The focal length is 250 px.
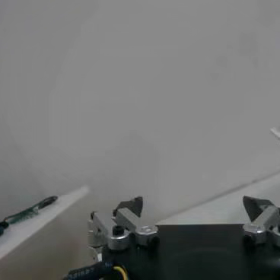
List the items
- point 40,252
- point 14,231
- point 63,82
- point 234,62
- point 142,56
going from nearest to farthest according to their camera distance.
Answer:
point 14,231
point 234,62
point 142,56
point 63,82
point 40,252

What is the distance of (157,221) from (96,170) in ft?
0.816

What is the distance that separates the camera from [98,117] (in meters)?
0.781

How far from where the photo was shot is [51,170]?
85.1cm

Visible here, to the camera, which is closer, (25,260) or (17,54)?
(17,54)

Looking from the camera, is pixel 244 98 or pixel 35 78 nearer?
pixel 244 98

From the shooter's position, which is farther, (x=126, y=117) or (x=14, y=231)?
(x=126, y=117)

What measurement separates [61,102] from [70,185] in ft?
0.853

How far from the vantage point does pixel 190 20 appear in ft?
2.211

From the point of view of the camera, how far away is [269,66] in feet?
2.097

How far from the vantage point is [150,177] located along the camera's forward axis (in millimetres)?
773

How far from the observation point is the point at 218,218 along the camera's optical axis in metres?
0.598

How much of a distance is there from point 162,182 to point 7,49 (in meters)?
0.611

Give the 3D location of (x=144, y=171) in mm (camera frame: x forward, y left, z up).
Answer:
(774, -18, -97)

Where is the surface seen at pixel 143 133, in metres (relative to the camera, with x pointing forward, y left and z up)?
(0.756, -0.013, 0.019)

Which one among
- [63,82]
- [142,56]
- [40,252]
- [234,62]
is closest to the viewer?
[234,62]

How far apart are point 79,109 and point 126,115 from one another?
146 mm

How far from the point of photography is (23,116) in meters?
0.841

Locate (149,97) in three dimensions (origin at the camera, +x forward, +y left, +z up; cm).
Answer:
(73.4, -3.0, 12.2)

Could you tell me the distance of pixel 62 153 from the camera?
2.724ft

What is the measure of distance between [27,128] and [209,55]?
60.0 cm

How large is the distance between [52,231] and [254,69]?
825 millimetres

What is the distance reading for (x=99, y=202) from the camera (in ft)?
2.727
